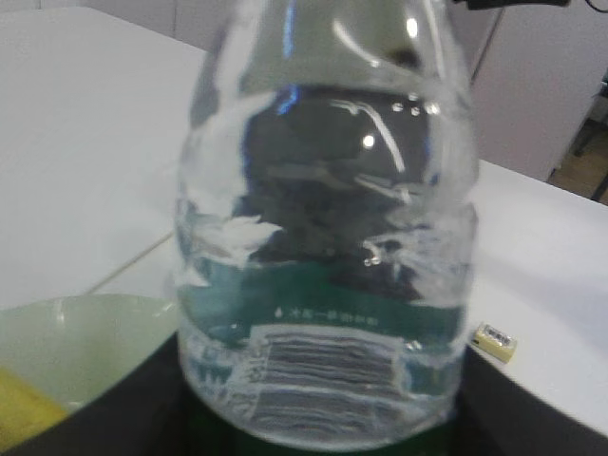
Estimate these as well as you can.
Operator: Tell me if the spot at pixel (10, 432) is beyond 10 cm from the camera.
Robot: Yes.
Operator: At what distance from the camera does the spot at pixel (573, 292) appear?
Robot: 50.9 cm.
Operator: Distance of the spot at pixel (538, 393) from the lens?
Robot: 38.0 cm.
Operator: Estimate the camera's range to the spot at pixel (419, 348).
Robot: 9.9 cm.
